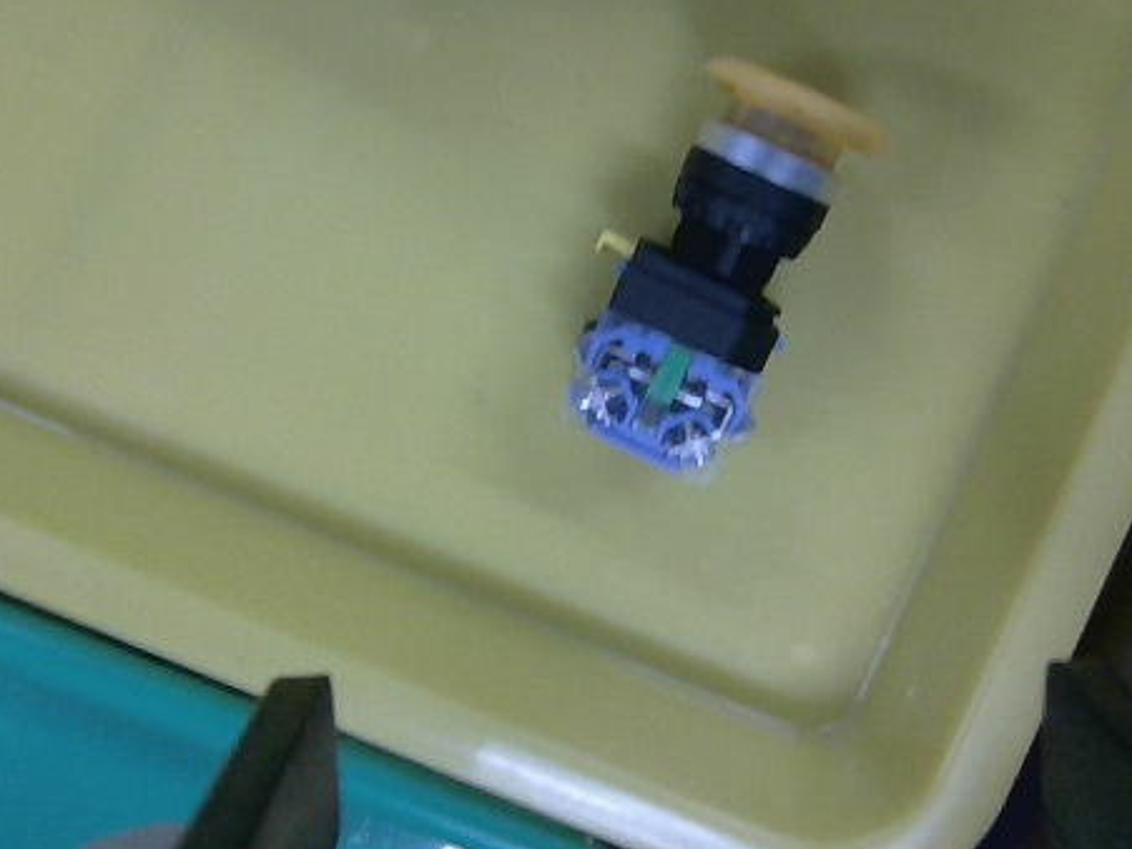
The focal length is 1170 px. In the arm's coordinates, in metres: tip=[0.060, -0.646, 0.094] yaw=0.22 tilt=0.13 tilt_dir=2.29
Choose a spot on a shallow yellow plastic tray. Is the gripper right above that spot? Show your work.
Shallow yellow plastic tray: at (252, 23)
Spot straight below the gripper: (678, 543)
Error right in the image ~ -0.087 m
Error up in the image ~ 0.113 m
Image right, in the arm's axes = (cos(yaw), sin(yaw)) = (cos(0.22), sin(0.22)) = (0.976, 0.218)
Image up, in the arm's axes = (-sin(yaw), cos(yaw)) = (-0.218, 0.976)
Move = error right * image right + error up * image up = -0.087 * (0.976, 0.218) + 0.113 * (-0.218, 0.976) = (-0.110, 0.091) m
Target = tip + move = (0.060, -0.646) + (-0.110, 0.091) = (-0.050, -0.555) m
Distance to move = sqrt((-0.110)**2 + 0.091**2) = 0.143 m
Lined up (within 0.02 m)? 0.143 >= 0.02, so no
